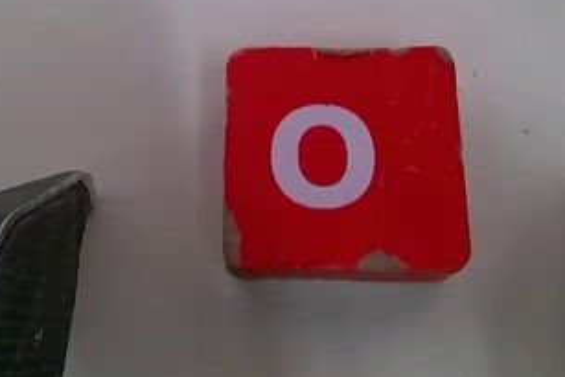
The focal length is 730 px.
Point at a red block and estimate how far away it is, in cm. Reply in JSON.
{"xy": [343, 137], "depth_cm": 9.6}
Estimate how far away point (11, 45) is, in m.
0.114
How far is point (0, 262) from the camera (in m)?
0.072
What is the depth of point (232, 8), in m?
0.115
